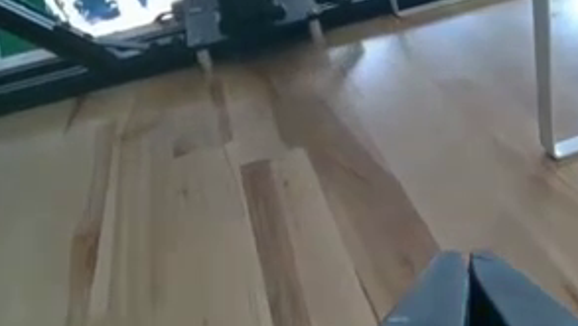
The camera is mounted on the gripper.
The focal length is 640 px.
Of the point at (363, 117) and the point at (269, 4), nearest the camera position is the point at (363, 117).
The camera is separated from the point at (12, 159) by fifty-four centimetres.
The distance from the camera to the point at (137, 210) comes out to forty-two centimetres.
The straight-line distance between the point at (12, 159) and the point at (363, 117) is twenty-eight centimetres.
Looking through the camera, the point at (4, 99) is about sixty-three centimetres away.
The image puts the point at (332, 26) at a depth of sixty-four centimetres.
